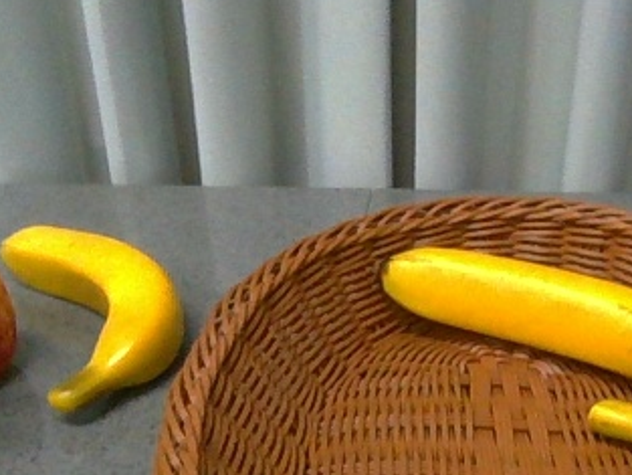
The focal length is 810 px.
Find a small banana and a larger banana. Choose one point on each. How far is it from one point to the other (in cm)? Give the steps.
Small banana: at (95, 271), depth: about 44.5 cm
Larger banana: at (612, 326), depth: about 35.9 cm
Gap in the image plane: about 26.2 cm
Depth gap = 44.5 - 35.9 = 8.6 cm
Distance = sqrt(gap in the image plane^2 + depth gap^2) = sqrt(26.2^2 + 8.6^2) = 27.6 cm
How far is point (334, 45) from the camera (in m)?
0.598
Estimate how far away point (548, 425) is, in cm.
35.2
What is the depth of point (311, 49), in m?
0.611
